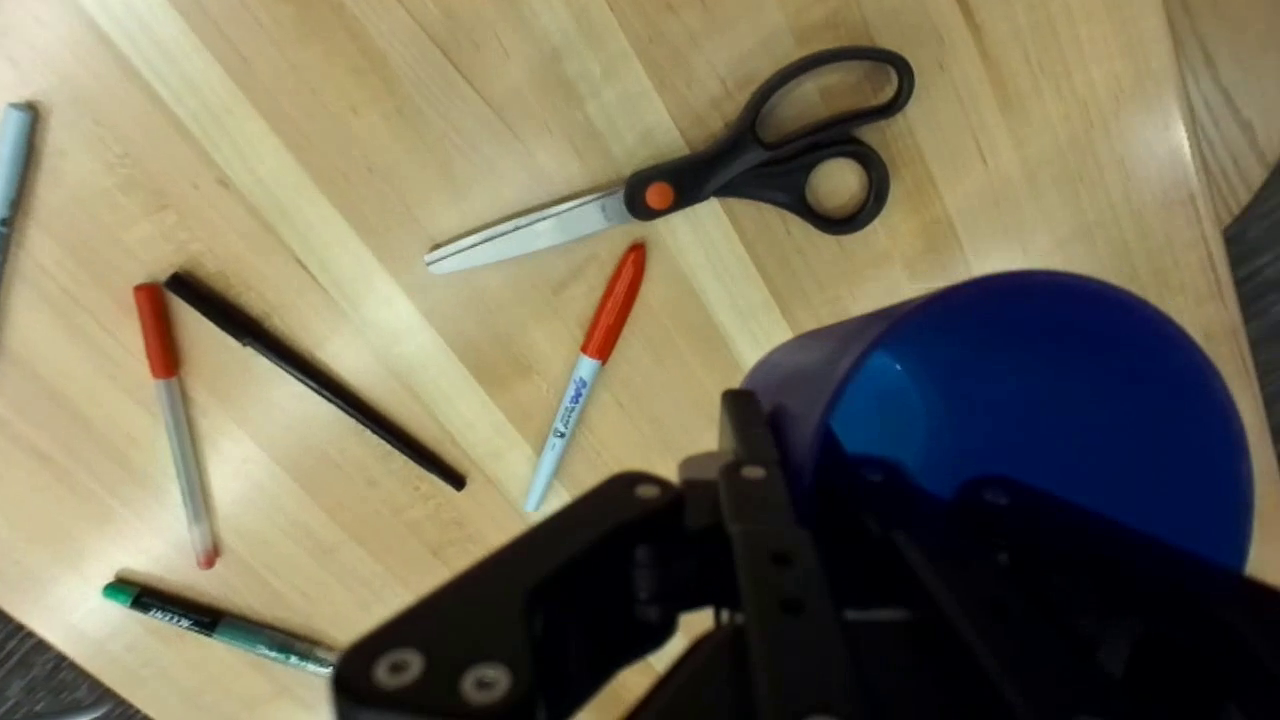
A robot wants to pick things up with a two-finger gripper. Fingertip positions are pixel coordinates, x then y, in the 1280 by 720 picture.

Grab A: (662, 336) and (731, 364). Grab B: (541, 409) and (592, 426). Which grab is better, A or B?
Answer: B

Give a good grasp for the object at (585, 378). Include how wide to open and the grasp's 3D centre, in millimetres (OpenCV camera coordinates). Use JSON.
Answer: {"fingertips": [[545, 371], [616, 396]], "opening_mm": 34, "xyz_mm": [-27, 10, 324]}

